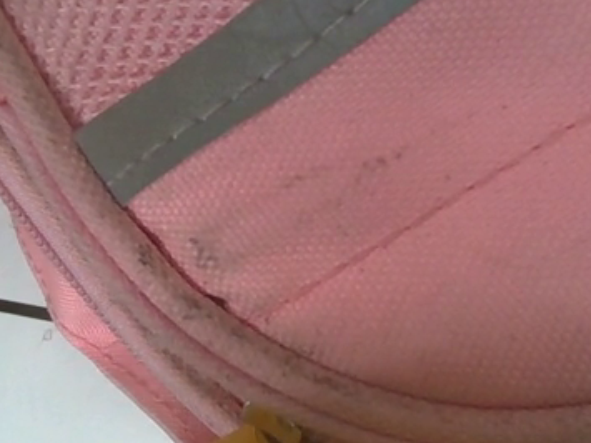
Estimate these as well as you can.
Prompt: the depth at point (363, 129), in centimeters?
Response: 6.5

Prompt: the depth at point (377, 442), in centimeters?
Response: 7.1

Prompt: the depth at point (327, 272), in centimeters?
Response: 7.0

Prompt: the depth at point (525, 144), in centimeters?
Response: 6.5

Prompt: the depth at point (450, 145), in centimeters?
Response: 6.4

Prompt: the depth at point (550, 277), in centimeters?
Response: 6.8

